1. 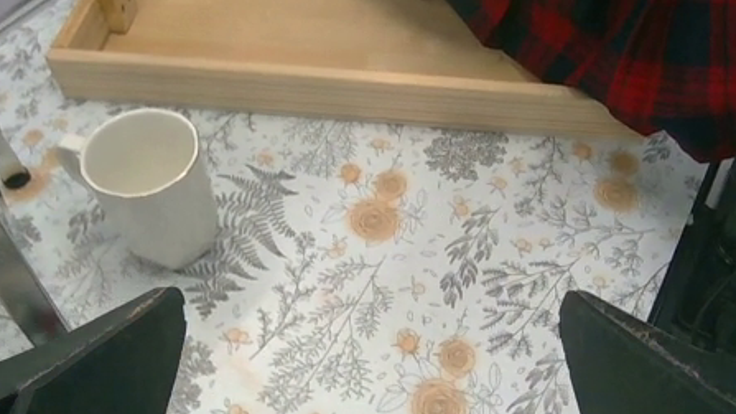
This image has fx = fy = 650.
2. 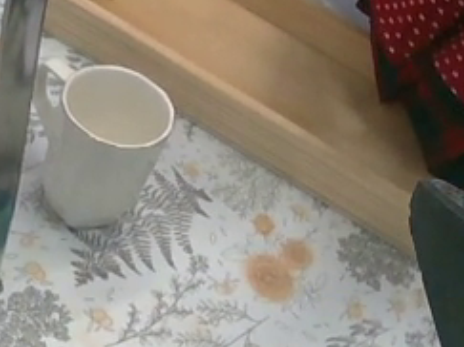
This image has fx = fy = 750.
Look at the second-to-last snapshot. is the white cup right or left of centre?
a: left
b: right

a

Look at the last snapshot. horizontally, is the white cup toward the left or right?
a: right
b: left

b

